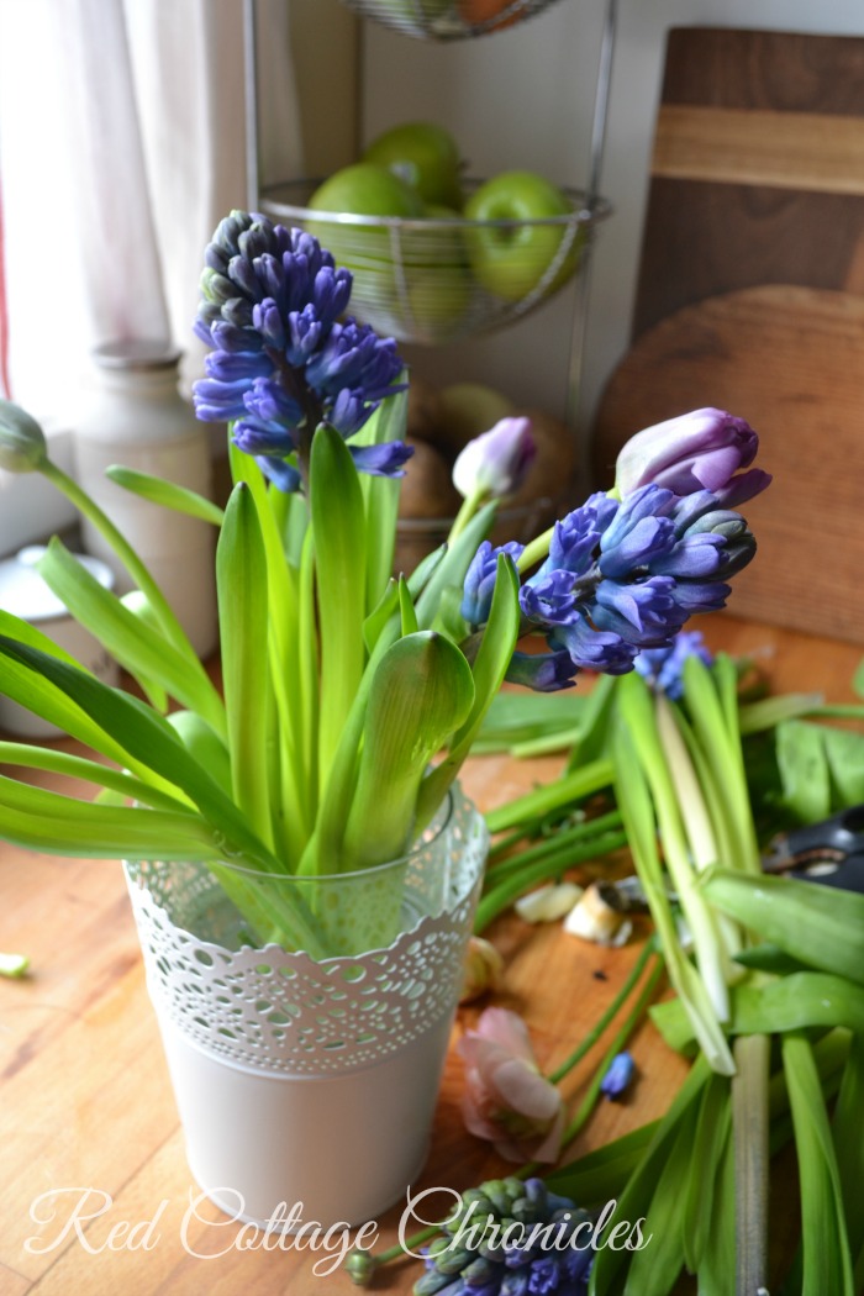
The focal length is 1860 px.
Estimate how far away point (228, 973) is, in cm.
74.2
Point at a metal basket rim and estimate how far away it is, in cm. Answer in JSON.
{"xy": [427, 225], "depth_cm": 115.4}
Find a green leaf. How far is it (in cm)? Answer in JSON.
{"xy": [245, 653], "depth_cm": 73.8}
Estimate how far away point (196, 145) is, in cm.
119.2
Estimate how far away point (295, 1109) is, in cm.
77.6
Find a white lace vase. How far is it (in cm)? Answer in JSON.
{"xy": [309, 1034], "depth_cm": 75.3}
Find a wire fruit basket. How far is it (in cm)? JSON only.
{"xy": [444, 263], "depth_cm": 120.7}
